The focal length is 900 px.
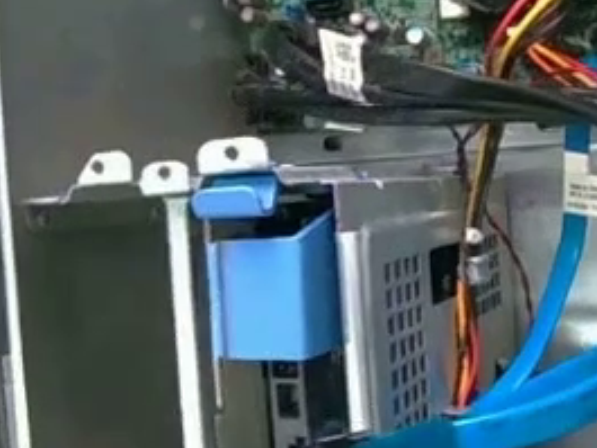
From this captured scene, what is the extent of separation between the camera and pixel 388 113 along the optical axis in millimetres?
257

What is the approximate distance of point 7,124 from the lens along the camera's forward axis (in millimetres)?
226

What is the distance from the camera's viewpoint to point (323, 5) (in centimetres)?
32.6

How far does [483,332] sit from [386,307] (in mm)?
68

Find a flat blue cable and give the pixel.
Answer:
(550, 397)

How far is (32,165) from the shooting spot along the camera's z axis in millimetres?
234

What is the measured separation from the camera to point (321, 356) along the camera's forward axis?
0.195 meters

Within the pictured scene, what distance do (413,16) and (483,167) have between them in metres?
0.082

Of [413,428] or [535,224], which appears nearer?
[413,428]

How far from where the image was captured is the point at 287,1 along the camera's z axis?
341mm

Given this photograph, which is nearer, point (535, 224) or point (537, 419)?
point (537, 419)

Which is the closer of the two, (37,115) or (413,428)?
(413,428)

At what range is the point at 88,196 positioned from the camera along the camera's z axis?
0.221 metres

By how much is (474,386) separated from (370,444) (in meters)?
0.116

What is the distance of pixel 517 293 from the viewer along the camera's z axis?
0.298 m

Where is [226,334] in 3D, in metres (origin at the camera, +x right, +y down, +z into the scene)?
(-0.015, 0.024, 0.197)

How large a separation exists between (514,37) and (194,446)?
0.134m

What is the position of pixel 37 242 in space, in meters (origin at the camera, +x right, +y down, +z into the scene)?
(-0.065, 0.004, 0.230)
